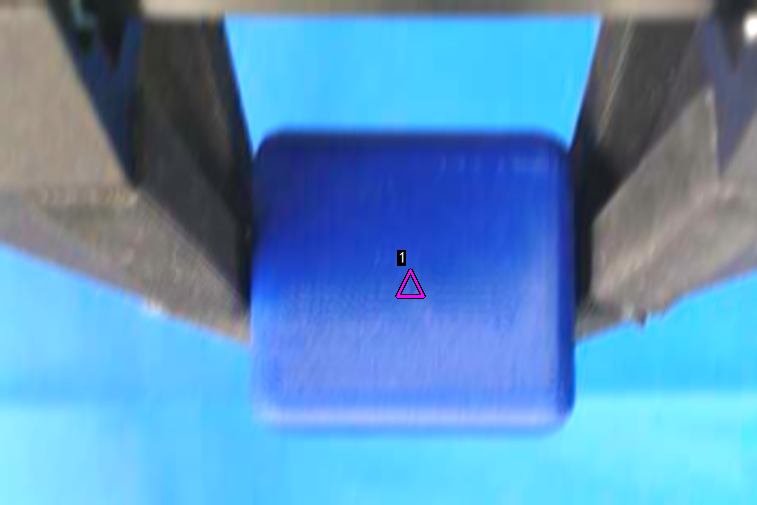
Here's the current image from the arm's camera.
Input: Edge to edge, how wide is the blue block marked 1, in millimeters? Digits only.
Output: 42
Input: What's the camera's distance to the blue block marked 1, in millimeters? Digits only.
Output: 135
